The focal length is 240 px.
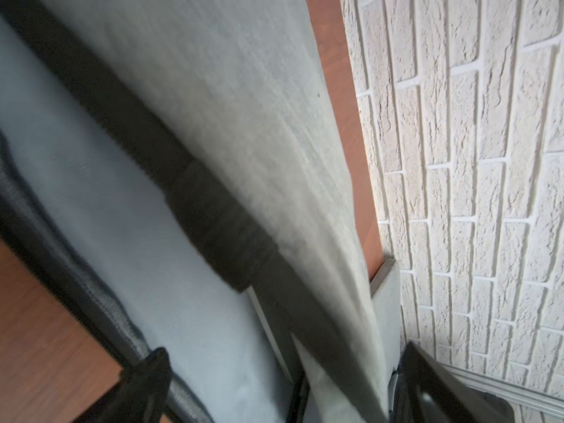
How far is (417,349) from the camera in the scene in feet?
0.271

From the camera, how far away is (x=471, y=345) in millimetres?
666

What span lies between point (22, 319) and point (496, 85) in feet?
2.017

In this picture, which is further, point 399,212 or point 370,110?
point 399,212

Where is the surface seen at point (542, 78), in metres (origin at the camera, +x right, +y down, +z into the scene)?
(0.410, -0.196, 0.360)

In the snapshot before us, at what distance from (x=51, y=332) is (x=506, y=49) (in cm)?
61.3

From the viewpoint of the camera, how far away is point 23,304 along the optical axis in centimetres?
12.2

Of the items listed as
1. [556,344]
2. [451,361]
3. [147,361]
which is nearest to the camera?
[147,361]

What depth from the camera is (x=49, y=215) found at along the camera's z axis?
0.128 metres

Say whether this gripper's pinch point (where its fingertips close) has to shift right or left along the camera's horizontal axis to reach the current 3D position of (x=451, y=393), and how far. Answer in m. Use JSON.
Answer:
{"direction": "right", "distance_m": 0.044}

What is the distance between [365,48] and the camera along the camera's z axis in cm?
46.0

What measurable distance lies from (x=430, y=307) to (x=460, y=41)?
2.036ft

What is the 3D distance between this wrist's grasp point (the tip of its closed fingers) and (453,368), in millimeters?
950

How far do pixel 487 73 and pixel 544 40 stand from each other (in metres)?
0.068

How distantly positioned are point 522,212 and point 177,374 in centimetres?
62.6

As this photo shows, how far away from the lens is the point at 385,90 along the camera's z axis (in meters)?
0.479

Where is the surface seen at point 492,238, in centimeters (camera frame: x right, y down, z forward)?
(46.2, 5.5, 50.1)

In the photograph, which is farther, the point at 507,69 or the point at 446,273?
the point at 446,273

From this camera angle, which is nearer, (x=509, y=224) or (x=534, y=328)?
(x=509, y=224)

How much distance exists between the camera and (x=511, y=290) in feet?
1.743

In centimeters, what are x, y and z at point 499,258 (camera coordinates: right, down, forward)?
(48.9, 9.8, 51.2)

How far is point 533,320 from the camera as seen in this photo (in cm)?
53.6

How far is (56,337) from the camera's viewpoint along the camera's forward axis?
0.433 ft

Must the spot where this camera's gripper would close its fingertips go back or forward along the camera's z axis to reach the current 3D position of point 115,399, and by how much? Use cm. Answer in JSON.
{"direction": "back", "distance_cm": 2.7}

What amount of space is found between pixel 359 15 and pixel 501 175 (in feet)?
1.279

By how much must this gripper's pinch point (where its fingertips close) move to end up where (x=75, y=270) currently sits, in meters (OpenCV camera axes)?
(-0.119, -0.021, 0.042)

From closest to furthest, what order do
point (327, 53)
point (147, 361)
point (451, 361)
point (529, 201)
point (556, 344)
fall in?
point (147, 361) → point (327, 53) → point (529, 201) → point (556, 344) → point (451, 361)
